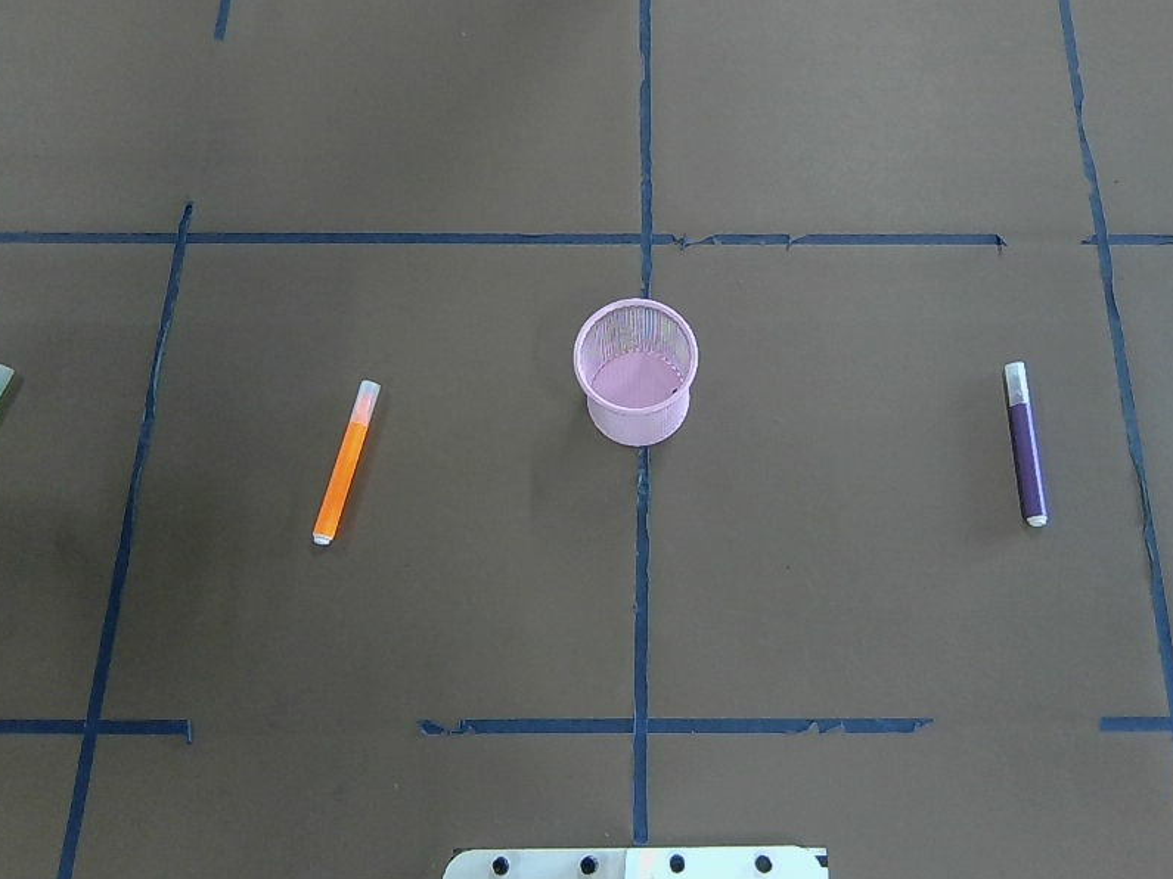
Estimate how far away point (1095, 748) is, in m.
0.756
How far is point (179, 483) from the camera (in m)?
0.821
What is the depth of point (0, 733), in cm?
74.7
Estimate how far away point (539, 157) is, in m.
0.931
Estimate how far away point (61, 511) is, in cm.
81.3
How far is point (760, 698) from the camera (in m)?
0.764
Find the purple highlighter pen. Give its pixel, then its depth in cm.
(1027, 459), 82.6 cm
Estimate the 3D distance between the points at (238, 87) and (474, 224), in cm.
26.5
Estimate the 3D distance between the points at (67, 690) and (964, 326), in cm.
75.2
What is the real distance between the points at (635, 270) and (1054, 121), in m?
0.410
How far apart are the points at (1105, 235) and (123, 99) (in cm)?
89.1
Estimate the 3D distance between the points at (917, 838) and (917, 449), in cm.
28.7
